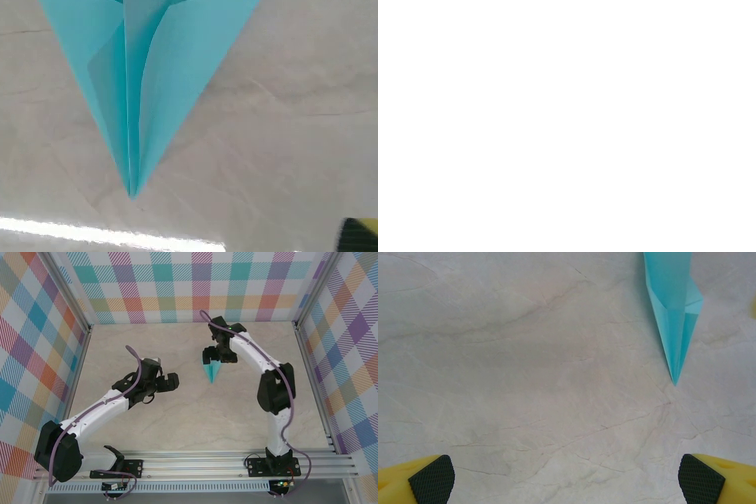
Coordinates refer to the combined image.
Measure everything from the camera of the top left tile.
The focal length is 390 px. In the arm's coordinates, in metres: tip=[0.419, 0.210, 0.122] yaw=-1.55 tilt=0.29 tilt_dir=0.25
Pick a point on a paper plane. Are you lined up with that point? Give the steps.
Paper plane: pixel (144, 20)
Going straight down, the gripper lands at: (177, 125)
Error right in the picture ≈ -0.014 m
Error up in the picture ≈ 0.051 m
Picture right, in the arm's axes = (cos(yaw), sin(yaw)) = (cos(-1.55), sin(-1.55)) = (0.021, -1.000)
Picture up, in the arm's axes = (-sin(yaw), cos(yaw)) = (1.000, 0.021)
Move = error right * picture right + error up * picture up = -0.014 * (0.021, -1.000) + 0.051 * (1.000, 0.021) = (0.051, 0.015) m
Goal = tip + move = (0.419, 0.210) + (0.051, 0.015) = (0.470, 0.225) m
Length of the move = sqrt(0.051^2 + 0.015^2) = 0.053 m
Lined up (within 0.02 m)? 0.053 >= 0.02, so no
